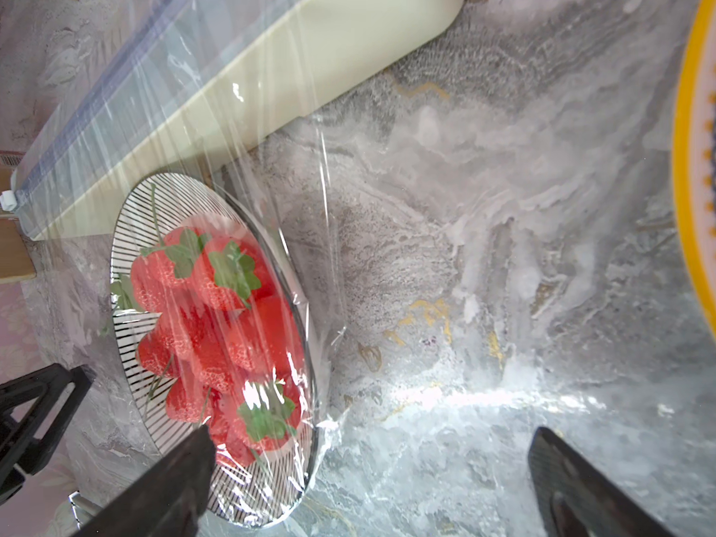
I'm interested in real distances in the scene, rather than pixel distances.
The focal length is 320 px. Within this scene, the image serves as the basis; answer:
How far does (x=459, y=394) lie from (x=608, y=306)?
0.070 metres

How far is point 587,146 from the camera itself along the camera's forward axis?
0.355 ft

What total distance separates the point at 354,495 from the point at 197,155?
0.207 meters

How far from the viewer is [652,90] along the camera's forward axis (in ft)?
0.317

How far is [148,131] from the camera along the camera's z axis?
0.149m

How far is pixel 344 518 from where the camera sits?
0.680 ft

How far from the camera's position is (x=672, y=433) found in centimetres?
10.8

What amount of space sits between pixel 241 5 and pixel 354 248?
0.101 m

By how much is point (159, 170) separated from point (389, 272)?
14.2cm

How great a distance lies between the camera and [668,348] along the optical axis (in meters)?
0.105

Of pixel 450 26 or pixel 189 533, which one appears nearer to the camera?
pixel 189 533

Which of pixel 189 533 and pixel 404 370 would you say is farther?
pixel 404 370

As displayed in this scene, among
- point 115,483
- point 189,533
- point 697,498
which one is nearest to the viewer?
point 189,533

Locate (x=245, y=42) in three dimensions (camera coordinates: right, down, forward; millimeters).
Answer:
(-38, -70, 108)

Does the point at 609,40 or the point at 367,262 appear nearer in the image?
the point at 609,40

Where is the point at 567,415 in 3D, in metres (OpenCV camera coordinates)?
(0.083, 0.054, 0.126)

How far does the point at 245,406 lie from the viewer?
168 millimetres

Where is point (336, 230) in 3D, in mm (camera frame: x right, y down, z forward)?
(-11, -19, 172)

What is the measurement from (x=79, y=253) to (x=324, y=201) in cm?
36.9

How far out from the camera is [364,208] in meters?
0.161

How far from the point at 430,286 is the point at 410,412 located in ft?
0.211

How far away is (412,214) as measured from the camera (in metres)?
0.148

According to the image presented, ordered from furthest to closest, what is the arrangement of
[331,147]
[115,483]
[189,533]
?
[115,483]
[331,147]
[189,533]
